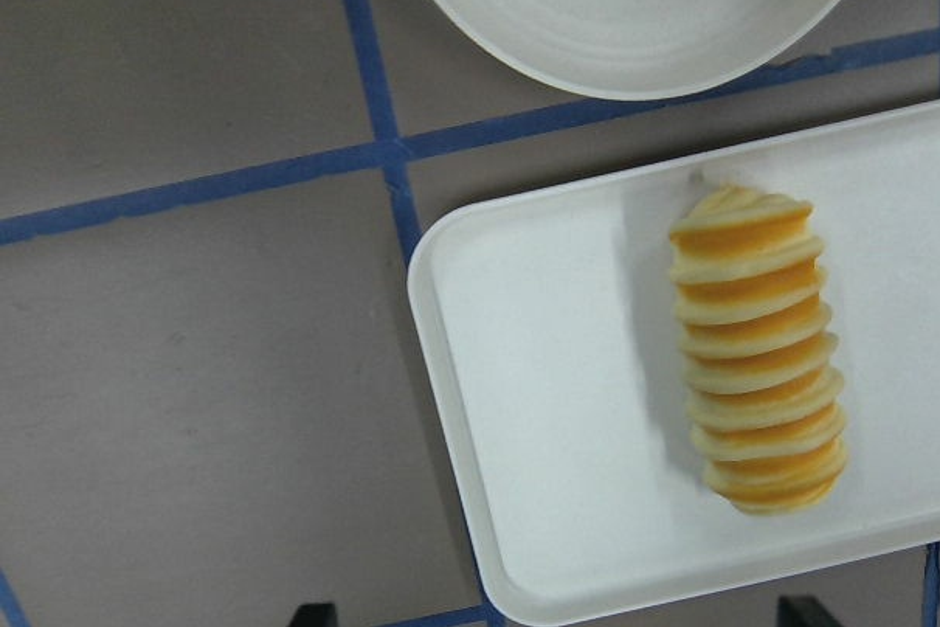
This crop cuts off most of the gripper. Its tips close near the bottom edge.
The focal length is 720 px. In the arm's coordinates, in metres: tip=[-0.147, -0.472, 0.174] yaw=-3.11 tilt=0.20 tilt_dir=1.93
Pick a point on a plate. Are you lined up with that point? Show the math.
Plate: pixel (543, 289)
Going straight down, the gripper lands at: (499, 367)
Offset right in the picture ≈ 0.020 m
Offset up in the picture ≈ 0.036 m
Picture right, in the arm's axes = (cos(yaw), sin(yaw)) = (cos(-3.11), sin(-3.11)) = (-1.000, -0.032)
Picture up, in the arm's axes = (-sin(yaw), cos(yaw)) = (0.032, -1.000)
Move = offset right × picture right + offset up × picture up = 0.020 × (-1.000, -0.032) + 0.036 × (0.032, -1.000) = (-0.019, -0.037) m
Goal = tip + move = (-0.147, -0.472) + (-0.019, -0.037) = (-0.166, -0.509) m
Length of the move = √((-0.019)² + (-0.037)²) = 0.042 m
Lined up (within 0.02 m)? 0.042 ≥ 0.02, so no
